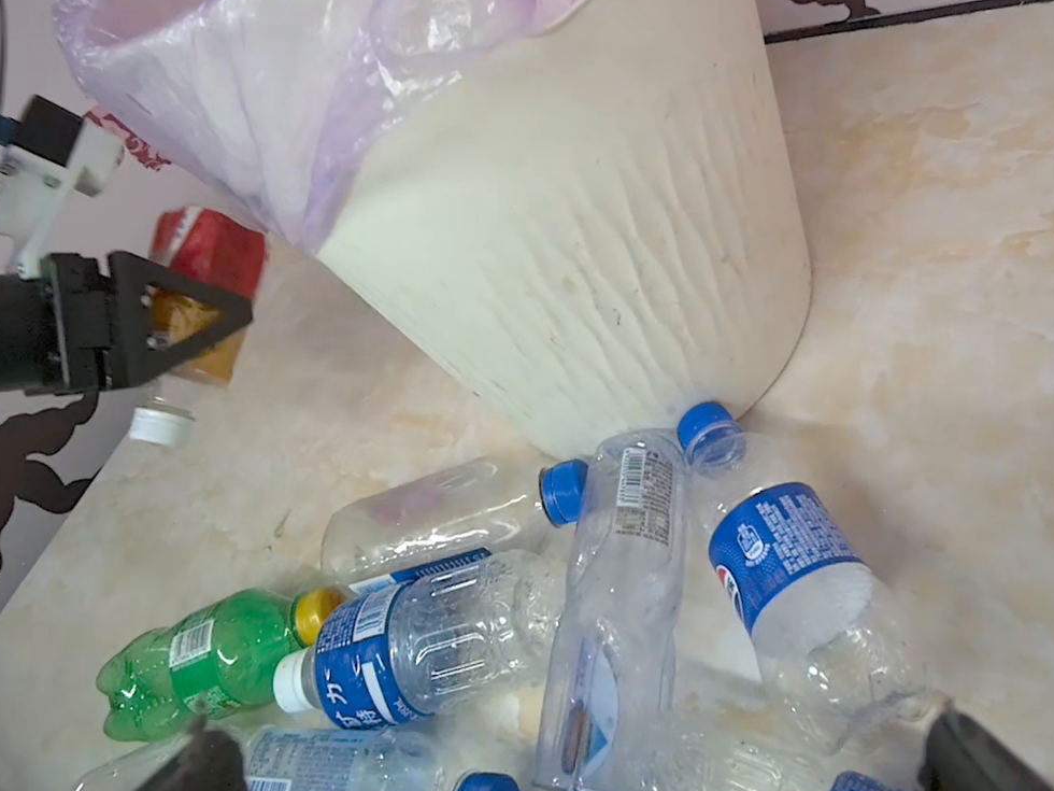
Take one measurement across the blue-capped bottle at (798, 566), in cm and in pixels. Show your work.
True span ≈ 5.2 cm
Edges: (731, 596), (849, 544)
Span in the image = √((849 − 731)² + (596 − 544)²) = 129 px
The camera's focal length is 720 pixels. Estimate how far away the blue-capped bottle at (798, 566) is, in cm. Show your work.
Distance from the camera = focal length × true span ÷ span in the image = 720 × 5.2 ÷ 129 = 29.0 cm
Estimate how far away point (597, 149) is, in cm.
25.7
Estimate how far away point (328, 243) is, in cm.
28.5
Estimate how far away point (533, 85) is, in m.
0.229
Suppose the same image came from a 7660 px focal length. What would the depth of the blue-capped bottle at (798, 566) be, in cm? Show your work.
Distance from the camera = focal length × true span ÷ span in the image = 7660 × 5.2 ÷ 129 = 308.8 cm
